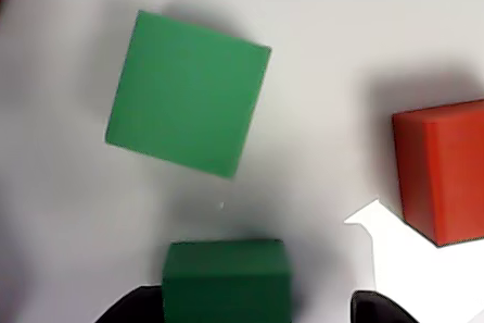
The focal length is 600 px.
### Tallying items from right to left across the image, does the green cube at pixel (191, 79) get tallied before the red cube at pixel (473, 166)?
no

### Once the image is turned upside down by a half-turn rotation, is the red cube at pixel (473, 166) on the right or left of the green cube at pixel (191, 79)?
left

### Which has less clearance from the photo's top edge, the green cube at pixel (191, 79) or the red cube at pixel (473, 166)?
the green cube

